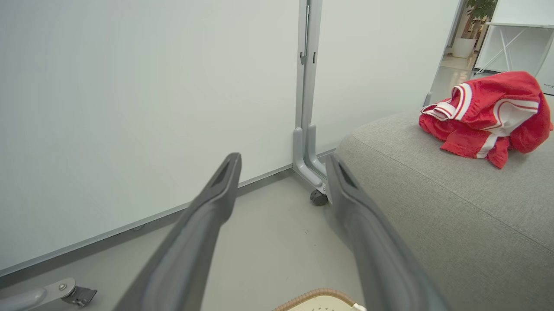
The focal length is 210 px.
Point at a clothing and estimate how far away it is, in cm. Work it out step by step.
Position in the image: (491, 120)
Endpoints: (466, 82), (507, 154)
Apparent size = sqrt((507 - 466)^2 + (154 - 82)^2) = 83 px
Real size: about 15.4 cm
Distance = focal length * real size / apparent size = 210 * 15.4 / 83 = 39.0 cm
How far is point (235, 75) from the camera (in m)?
0.59
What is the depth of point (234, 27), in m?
0.54
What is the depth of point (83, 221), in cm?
52.8
